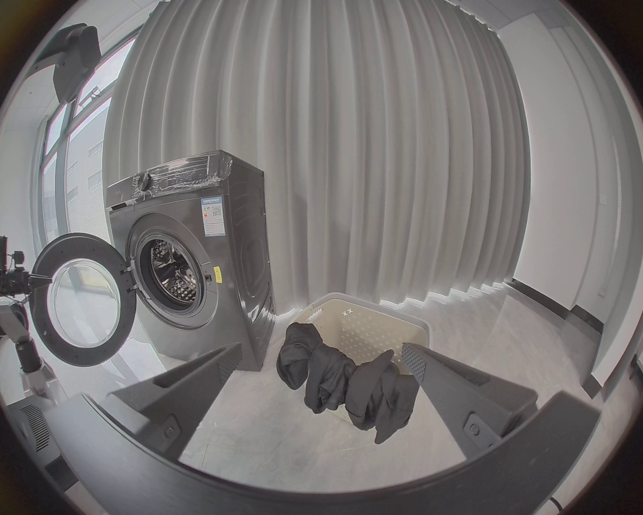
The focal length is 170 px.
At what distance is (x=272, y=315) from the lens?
0.926m

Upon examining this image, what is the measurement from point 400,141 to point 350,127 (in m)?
0.294

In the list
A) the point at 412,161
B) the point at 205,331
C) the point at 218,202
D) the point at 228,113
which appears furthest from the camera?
the point at 412,161

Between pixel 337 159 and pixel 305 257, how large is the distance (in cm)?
54.8

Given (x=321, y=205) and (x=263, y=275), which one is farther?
(x=321, y=205)

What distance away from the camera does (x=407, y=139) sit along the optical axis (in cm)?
80.2

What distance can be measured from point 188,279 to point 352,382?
856mm

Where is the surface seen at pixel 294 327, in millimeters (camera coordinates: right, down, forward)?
(-74, 188, 450)

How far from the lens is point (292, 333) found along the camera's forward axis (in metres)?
0.433

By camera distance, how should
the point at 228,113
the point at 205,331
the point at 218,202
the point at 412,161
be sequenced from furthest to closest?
1. the point at 412,161
2. the point at 228,113
3. the point at 205,331
4. the point at 218,202

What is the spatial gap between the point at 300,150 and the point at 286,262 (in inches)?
23.79

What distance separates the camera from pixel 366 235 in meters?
0.986

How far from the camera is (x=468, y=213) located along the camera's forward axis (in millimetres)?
929

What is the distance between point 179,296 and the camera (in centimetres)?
61.5

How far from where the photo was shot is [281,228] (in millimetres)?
906

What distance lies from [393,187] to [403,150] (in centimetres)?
23.6

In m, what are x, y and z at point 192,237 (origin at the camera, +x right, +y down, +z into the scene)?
(-0.389, -0.061, 0.449)

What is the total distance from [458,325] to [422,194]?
0.834 meters

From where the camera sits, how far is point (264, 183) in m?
0.784

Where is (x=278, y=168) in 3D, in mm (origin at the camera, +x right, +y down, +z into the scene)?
(-215, -445, 804)

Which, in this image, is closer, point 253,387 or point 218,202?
point 218,202

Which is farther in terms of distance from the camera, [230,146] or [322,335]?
[230,146]

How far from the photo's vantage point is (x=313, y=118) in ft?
2.330
